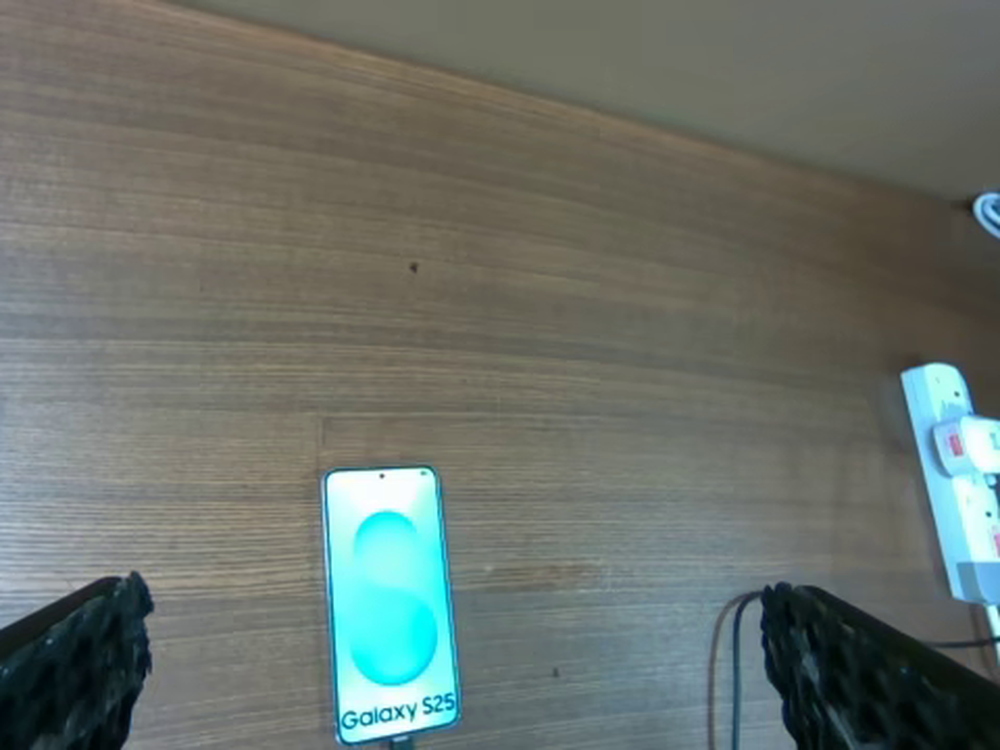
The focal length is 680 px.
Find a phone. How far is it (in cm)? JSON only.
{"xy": [386, 544], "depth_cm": 38.7}
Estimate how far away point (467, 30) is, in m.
0.490
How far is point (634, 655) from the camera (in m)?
0.431
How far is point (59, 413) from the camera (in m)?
0.351
